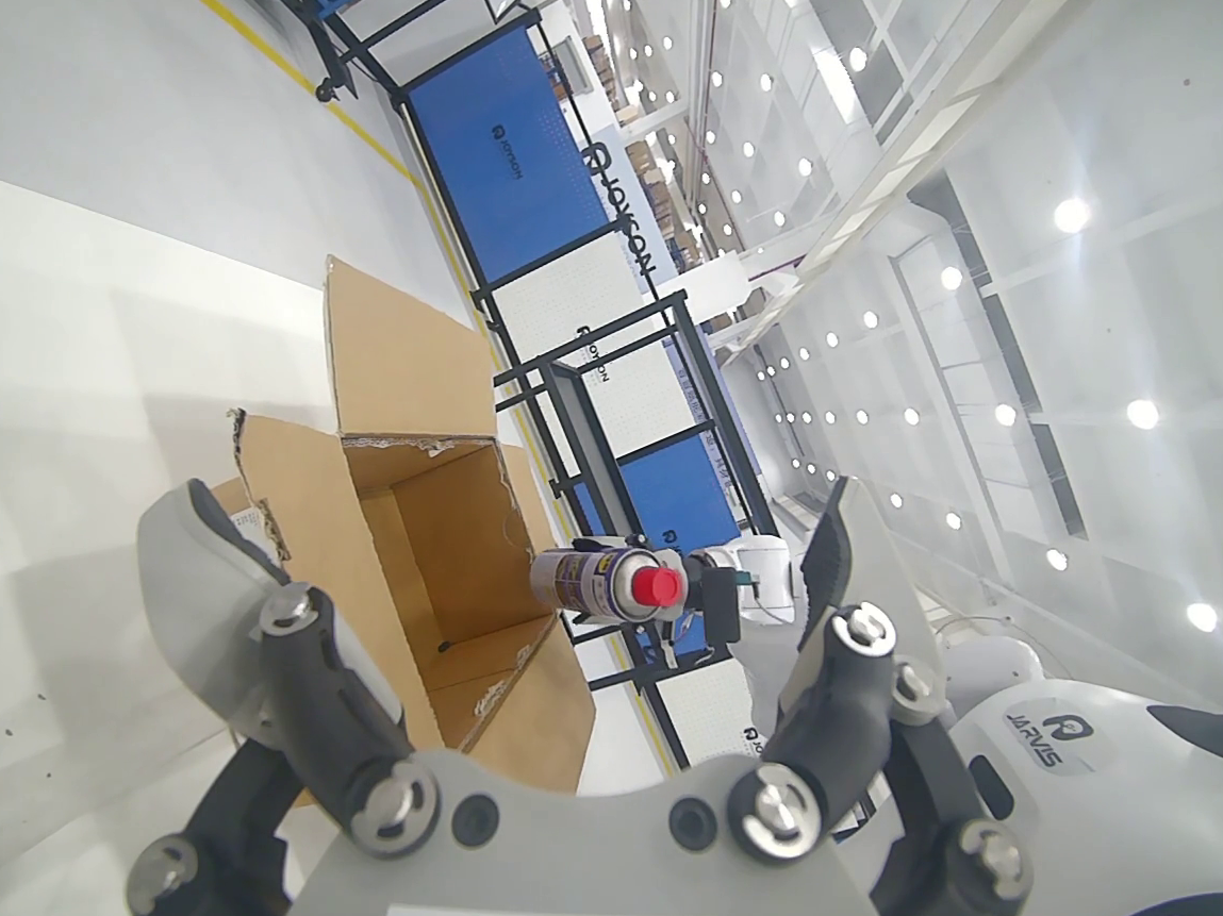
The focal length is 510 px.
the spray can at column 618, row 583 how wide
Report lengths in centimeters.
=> 6.2 centimeters.
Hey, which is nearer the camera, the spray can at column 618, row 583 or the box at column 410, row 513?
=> The spray can.
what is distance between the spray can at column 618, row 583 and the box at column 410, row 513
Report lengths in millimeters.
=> 330 millimeters.
